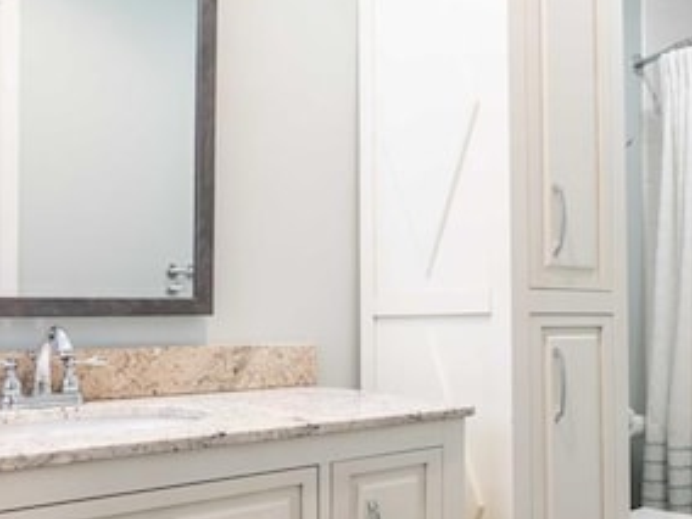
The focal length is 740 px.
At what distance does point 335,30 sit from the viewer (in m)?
2.06

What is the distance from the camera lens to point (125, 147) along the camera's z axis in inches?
67.9

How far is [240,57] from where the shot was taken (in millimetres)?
1898

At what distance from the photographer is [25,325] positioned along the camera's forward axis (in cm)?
159

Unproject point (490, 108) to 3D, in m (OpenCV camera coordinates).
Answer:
(0.33, -0.33, 1.64)

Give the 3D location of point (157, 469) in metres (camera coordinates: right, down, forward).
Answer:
(-0.28, 0.31, 1.11)

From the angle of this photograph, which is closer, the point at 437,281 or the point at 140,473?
the point at 140,473

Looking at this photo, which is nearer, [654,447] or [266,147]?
[266,147]

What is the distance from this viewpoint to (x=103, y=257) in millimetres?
1681

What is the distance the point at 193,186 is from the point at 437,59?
0.66m

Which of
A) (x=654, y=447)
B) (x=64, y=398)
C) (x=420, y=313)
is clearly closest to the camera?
(x=64, y=398)

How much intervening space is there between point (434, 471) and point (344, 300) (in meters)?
0.70

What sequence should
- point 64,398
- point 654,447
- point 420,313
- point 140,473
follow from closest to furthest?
point 140,473 < point 64,398 < point 420,313 < point 654,447

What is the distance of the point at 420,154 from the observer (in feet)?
6.01

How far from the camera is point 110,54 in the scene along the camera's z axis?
1729mm

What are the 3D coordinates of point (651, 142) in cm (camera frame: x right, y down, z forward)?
(120, -46, 283)

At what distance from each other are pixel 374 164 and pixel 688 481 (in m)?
1.51

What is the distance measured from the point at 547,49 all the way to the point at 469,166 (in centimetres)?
32

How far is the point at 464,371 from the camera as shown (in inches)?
66.1

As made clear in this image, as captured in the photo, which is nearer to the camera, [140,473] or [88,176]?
[140,473]

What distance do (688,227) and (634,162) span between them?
1.62 feet

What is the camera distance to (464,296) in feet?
5.51

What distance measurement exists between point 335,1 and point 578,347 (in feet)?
3.75
